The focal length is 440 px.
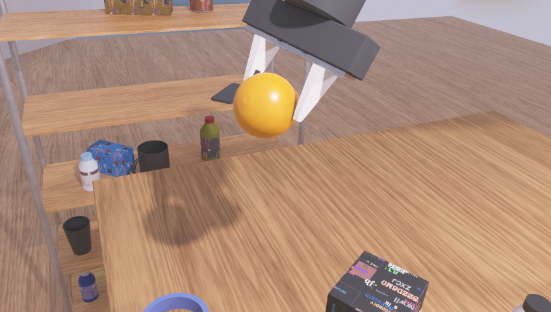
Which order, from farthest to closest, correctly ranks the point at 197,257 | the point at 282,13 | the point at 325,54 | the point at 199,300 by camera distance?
the point at 197,257 > the point at 199,300 > the point at 282,13 > the point at 325,54

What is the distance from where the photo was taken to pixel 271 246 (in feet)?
2.405

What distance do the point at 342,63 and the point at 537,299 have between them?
1.323 ft

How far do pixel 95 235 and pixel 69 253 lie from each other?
10.2cm

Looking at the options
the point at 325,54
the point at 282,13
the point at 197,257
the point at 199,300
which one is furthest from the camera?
the point at 197,257

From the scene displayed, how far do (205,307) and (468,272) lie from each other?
42.2cm

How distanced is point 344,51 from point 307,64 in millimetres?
896

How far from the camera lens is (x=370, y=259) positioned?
431mm

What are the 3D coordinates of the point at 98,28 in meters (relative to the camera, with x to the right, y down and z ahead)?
(-0.421, -0.304, 1.035)

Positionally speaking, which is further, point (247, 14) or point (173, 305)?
point (173, 305)

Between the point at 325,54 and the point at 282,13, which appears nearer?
the point at 325,54

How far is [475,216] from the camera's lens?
833mm

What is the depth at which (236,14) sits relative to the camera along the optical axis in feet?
4.029

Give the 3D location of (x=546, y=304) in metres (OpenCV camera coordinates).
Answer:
(0.332, 0.182, 0.533)

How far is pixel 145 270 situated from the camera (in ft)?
2.209

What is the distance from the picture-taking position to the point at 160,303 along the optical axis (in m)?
0.594

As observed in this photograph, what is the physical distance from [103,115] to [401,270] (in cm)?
95.8

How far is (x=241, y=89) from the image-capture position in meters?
0.419

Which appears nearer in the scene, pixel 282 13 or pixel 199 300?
pixel 282 13

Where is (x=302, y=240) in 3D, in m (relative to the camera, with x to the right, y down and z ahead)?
(0.046, 0.146, 0.749)

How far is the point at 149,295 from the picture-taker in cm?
63.2

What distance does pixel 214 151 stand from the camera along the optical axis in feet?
4.595

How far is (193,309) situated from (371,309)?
313 mm
